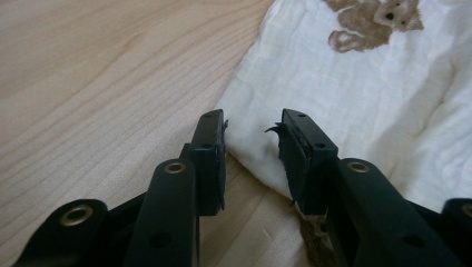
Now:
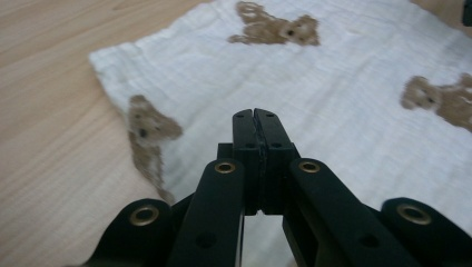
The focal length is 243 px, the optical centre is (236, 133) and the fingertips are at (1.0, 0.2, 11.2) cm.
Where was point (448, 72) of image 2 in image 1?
out of view
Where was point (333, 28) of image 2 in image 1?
[434, 1]
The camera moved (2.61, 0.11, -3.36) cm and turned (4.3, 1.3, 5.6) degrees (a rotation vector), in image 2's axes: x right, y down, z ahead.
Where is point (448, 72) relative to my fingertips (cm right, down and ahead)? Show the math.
Same point in image 1: out of view, so can't triangulate
Depth by eye ≈ 21.3 cm
Right of the camera ≈ 18.8 cm
Down from the camera ≈ -5.4 cm
From the fingertips = (right, down, depth) - fingertips = (18.8, -5.4, 21.3) - (1.0, 0.2, 11.2) = (17.8, -5.6, 10.1) cm
If I closed now, would that point be between the fingertips? no
